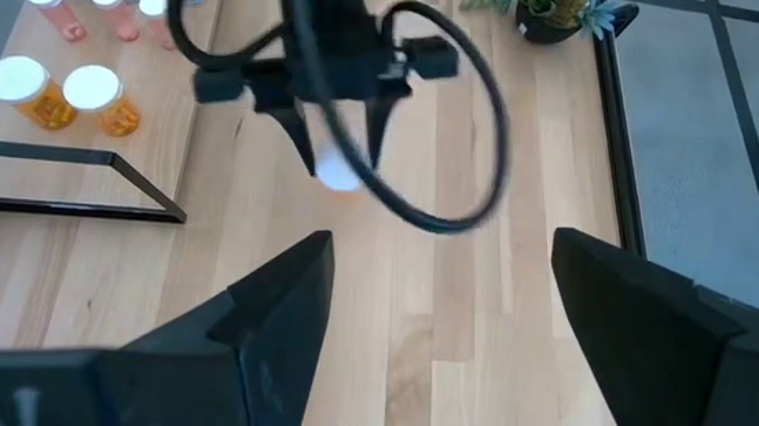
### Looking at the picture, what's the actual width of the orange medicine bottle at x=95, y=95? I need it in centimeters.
about 3.8 cm

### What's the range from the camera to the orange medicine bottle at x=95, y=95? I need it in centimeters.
about 39.7 cm

